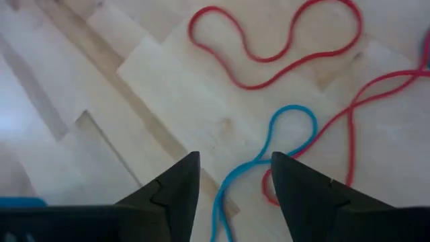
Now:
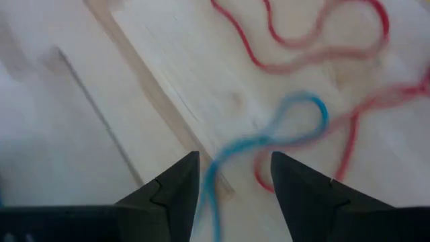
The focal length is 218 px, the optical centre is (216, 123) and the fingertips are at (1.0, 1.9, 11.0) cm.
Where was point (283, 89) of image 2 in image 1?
[269, 104]
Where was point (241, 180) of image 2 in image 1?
[247, 199]
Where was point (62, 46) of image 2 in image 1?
[88, 108]
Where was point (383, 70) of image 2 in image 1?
[368, 61]
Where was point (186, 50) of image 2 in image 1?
[178, 89]
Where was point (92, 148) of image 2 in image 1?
[118, 189]
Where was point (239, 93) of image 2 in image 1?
[229, 117]
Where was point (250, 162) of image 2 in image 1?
[252, 181]
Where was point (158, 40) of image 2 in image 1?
[155, 86]
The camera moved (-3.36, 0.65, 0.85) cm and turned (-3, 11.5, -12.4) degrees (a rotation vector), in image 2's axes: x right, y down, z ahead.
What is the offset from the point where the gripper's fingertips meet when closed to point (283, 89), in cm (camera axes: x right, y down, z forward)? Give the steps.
Match in image 1: (269, 104)
Lens distortion: small
With the camera's turn undone = (269, 104) rotated by (3, -11.5, 12.4) degrees = (229, 100)
Parallax in x = 229 - 283 = -54 px
Pixels from centre = 229 - 216 = 13 px
Depth = (focal length * move right - pixels from centre * move ahead) / parallax = (218 * (-3.36) - 13 * 0.85) / (-54) = (-732.48 - 11.05) / (-54) = -743.53 / (-54) = 13.8 cm
Right of the camera = (x - centre x) * depth / focal length = (283 - 216) * 13.8 / 218 = 4.2 cm
Down from the camera = (y - centre y) * depth / focal length = (89 - 123) * 13.8 / 218 = -2.2 cm
Offset = (right, down, depth) - fingertips = (4.2, -2.2, 13.8) - (1.0, 1.9, 11.0) = (3.2, -4.1, 2.8) cm
Would the fingertips close on that exact spot? no
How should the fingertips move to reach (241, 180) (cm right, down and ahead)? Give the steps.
Match in image 1: (247, 199)
Lens distortion: small
With the camera's turn undone = (247, 199) rotated by (3, -11.5, 12.4) degrees = (188, 186)
Parallax in x = 188 - 241 = -53 px
Pixels from centre = 188 - 216 = -28 px
Depth = (focal length * move right - pixels from centre * move ahead) / parallax = (218 * (-3.36) - (-28) * 0.85) / (-53) = (-732.48 - (-23.8)) / (-53) = -708.68 / (-53) = 13.4 cm
Right of the camera = (x - centre x) * depth / focal length = (241 - 216) * 13.4 / 218 = 1.5 cm
Down from the camera = (y - centre y) * depth / focal length = (180 - 123) * 13.4 / 218 = 3.5 cm
Offset = (right, down, depth) - fingertips = (1.5, 3.5, 13.4) - (1.0, 1.9, 11.0) = (0.5, 1.6, 2.4) cm
Would the fingertips close on that exact spot? no
